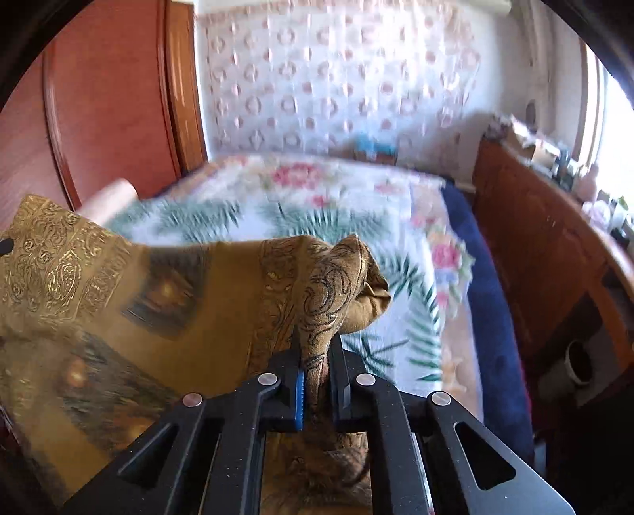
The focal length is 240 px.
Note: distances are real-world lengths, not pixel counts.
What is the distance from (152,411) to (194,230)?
24.6cm

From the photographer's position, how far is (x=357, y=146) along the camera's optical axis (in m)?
1.671

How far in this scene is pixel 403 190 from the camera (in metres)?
1.023

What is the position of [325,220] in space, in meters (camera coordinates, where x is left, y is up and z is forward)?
(-0.013, 0.065, 0.316)

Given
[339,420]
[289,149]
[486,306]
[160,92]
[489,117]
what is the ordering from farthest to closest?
1. [289,149]
2. [489,117]
3. [160,92]
4. [486,306]
5. [339,420]

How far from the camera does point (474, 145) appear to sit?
146.6cm

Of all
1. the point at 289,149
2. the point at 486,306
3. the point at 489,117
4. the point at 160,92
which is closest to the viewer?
the point at 486,306

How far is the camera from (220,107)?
68.03 inches

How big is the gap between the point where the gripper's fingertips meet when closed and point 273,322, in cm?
3.7

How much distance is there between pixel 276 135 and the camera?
1844 mm

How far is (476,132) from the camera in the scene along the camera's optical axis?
1.385 metres

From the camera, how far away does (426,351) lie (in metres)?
0.171

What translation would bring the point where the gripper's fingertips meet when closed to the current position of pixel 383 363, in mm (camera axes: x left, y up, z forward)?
(-49, -32, 38)

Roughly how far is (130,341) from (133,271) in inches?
3.60

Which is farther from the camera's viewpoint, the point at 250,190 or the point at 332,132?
the point at 332,132

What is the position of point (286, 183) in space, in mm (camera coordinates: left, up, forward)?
(130, 390, 1053)

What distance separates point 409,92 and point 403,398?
1.991 meters

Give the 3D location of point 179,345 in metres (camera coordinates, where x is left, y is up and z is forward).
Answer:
(0.102, -0.057, 0.159)

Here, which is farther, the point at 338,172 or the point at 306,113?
the point at 306,113

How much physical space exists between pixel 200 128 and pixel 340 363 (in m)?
2.492

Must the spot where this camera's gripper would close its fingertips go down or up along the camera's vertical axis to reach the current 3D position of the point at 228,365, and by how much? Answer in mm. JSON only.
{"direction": "down", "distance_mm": 26}

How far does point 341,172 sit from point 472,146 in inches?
49.76

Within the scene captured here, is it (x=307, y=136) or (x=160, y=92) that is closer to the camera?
(x=160, y=92)

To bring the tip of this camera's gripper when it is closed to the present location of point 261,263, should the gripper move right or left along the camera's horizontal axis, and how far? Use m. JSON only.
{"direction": "left", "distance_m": 0.040}

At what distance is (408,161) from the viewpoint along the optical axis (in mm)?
1715

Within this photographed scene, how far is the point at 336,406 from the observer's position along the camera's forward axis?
6.7 centimetres

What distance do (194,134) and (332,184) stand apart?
165.7 cm
